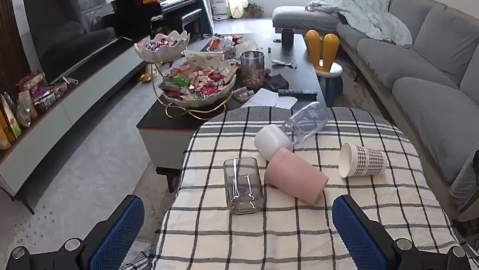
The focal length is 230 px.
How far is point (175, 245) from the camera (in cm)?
34.8
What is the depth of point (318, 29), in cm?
224.7
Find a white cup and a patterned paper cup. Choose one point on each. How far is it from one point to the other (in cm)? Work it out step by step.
White cup: at (272, 141), depth ≈ 46.4 cm
Patterned paper cup: at (362, 160), depth ≈ 39.8 cm
Difference across the image ≈ 18.0 cm
Depth difference = 46.4 - 39.8 = 6.6 cm
Total distance = √(difference across the image² + depth difference²) = √(18.0² + 6.6²) = 19.2 cm
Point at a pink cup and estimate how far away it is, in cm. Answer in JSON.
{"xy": [295, 180], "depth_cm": 38.0}
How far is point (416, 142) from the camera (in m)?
0.848
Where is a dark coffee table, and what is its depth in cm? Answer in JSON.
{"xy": [300, 65], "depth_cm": 112.6}
